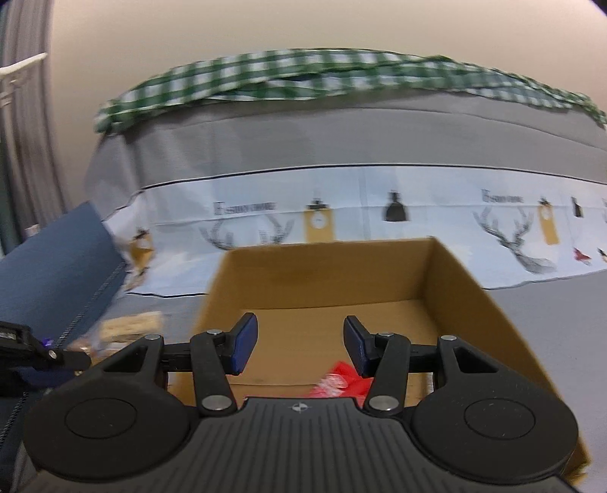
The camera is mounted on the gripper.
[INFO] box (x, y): (323, 273)
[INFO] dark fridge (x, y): dark fridge not visible
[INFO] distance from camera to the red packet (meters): 0.28
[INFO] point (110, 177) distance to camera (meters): 0.52
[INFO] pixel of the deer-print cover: (342, 212)
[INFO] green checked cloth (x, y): (304, 76)
